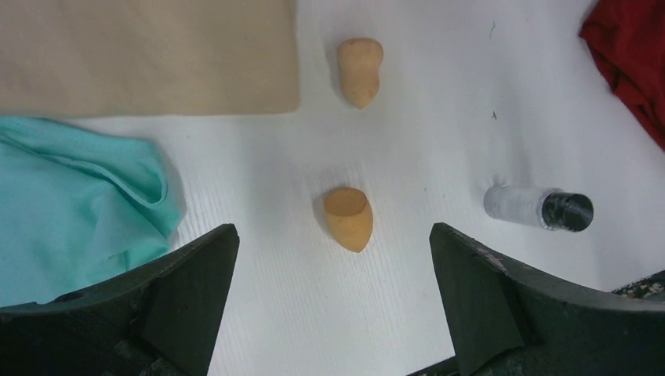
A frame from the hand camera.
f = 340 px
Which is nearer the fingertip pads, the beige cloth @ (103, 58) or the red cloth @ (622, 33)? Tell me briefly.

The beige cloth is nearer.

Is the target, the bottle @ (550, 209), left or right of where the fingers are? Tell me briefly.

Right, judging by the image.

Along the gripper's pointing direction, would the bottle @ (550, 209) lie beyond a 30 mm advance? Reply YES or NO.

YES.

